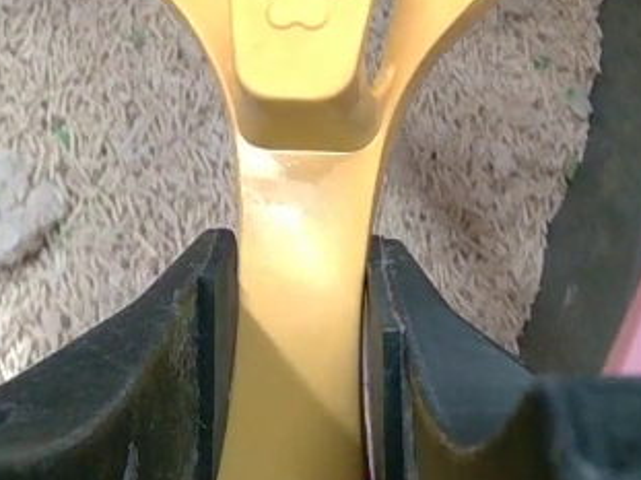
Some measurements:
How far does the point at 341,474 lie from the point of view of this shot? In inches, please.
5
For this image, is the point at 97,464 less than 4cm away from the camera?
no
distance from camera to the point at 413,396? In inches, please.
3
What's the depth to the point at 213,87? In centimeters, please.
27
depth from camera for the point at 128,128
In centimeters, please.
26
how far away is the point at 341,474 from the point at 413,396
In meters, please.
0.04
